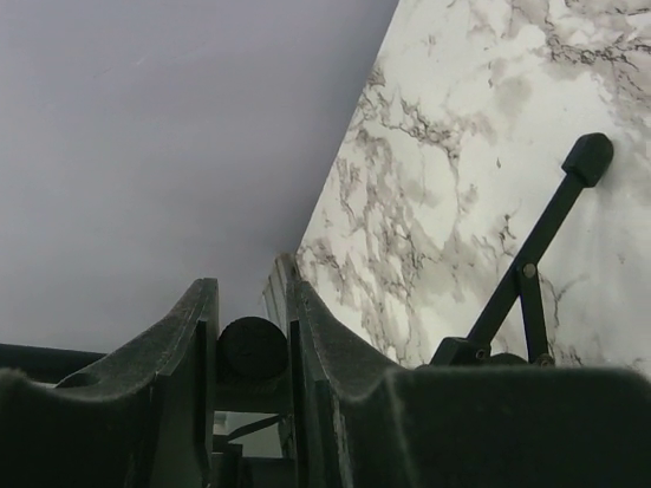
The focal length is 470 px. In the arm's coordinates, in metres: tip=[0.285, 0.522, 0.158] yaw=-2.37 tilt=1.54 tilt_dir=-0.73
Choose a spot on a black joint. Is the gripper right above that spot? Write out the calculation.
Black joint: pixel (588, 158)
Going straight down, the gripper lands at: (550, 340)
Gap right in the picture: about 0.043 m
Gap up in the picture: about 0.064 m
Picture right, in the arm's axes = (cos(yaw), sin(yaw)) = (cos(-2.37), sin(-2.37)) = (-0.717, -0.697)
Picture up, in the arm's axes = (-sin(yaw), cos(yaw)) = (0.697, -0.717)
Move = gap right * picture right + gap up * picture up = 0.043 * (-0.717, -0.697) + 0.064 * (0.697, -0.717) = (0.014, -0.076) m
Target = tip + move = (0.285, 0.522) + (0.014, -0.076) = (0.299, 0.446) m
Length of the move = sqrt(0.014^2 + (-0.076)^2) = 0.077 m
Lined up (within 0.02 m)? 0.077 >= 0.02, so no
